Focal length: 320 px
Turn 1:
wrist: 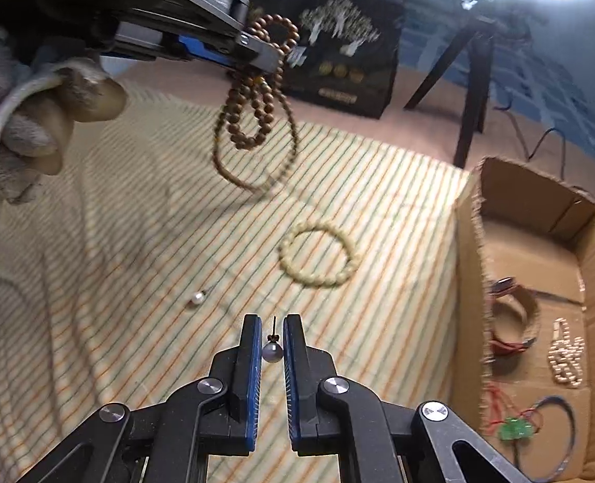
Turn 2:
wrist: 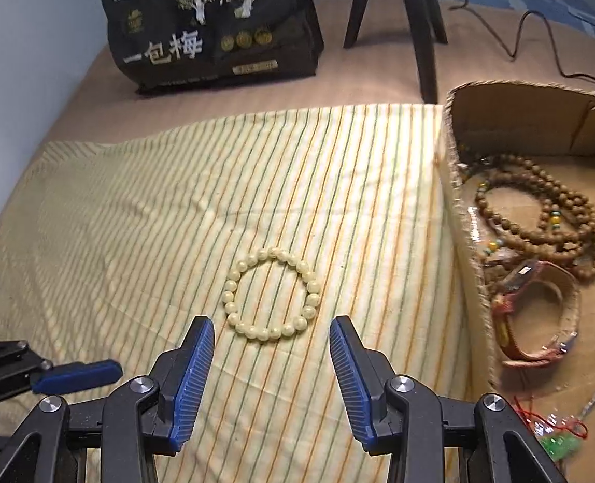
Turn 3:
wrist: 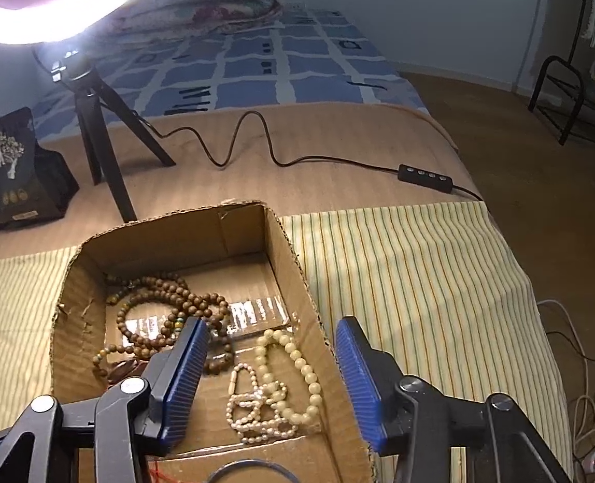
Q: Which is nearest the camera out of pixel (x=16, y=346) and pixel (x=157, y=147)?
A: Pixel (x=16, y=346)
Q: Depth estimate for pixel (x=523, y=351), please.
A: 0.223 m
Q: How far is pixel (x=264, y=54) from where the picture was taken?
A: 0.687 m
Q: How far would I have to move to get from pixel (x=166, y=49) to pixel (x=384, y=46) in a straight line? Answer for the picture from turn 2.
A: 0.231 m
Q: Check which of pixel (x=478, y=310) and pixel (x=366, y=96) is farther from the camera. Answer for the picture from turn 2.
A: Pixel (x=366, y=96)
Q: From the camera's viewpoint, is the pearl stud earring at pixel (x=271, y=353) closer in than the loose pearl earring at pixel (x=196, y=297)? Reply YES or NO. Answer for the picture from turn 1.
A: YES
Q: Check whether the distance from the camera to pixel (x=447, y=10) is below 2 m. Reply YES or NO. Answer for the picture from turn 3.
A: YES
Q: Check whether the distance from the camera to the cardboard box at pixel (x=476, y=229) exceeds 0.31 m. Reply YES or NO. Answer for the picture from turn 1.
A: NO
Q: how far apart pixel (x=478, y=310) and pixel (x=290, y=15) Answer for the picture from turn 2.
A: 0.263 m
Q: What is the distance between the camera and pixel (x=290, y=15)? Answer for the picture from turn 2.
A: 0.227 m
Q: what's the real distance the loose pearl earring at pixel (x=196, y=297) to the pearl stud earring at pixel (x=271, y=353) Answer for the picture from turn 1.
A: 0.122 m
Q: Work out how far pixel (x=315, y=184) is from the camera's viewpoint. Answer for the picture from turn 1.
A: 0.287 m
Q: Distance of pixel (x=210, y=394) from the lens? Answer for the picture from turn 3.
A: 0.203 m
